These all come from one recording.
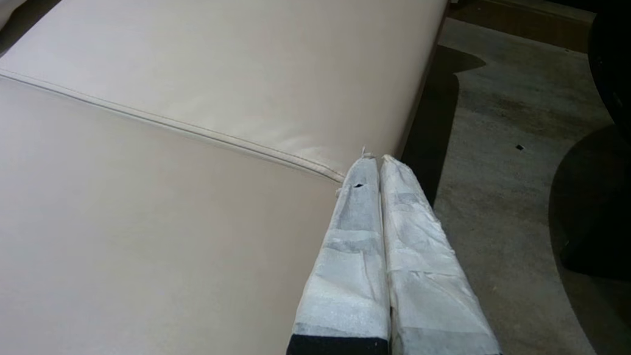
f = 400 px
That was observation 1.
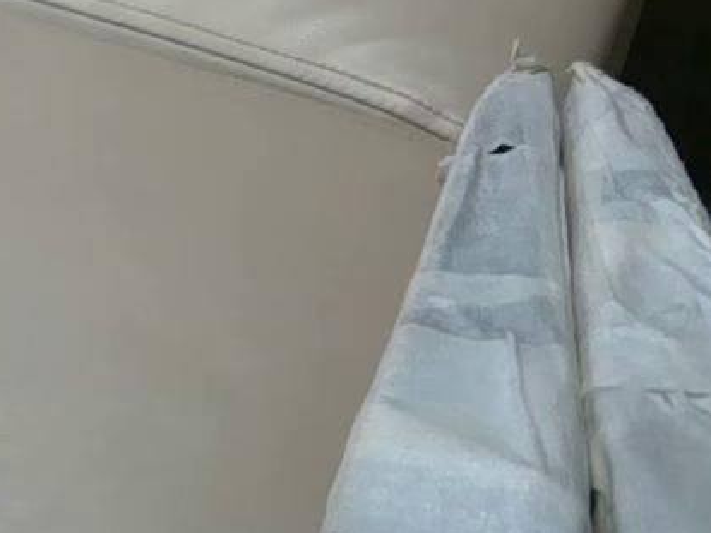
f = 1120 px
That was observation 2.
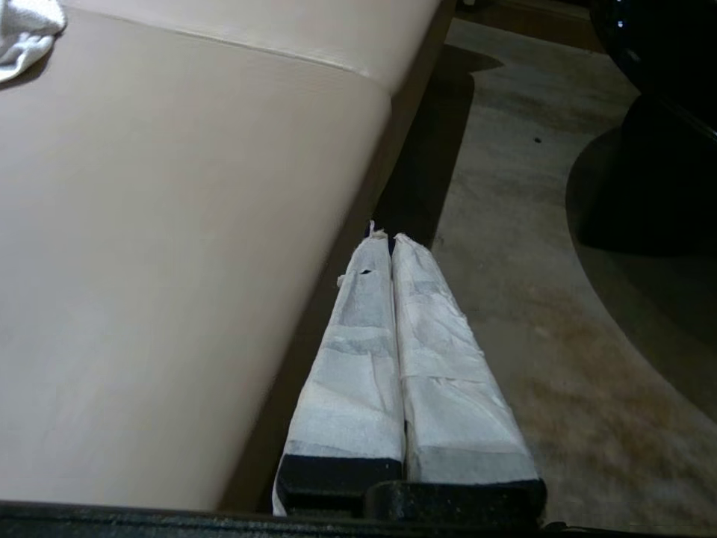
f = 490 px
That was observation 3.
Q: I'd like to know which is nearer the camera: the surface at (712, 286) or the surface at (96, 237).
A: The surface at (96, 237)
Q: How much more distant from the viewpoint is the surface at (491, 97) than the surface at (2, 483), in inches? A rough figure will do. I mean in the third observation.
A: 45 inches
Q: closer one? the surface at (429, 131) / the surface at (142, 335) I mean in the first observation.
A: The surface at (142, 335)
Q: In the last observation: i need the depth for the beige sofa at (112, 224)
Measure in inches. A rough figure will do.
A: 14 inches
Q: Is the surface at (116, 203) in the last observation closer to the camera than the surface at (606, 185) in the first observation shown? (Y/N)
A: Y
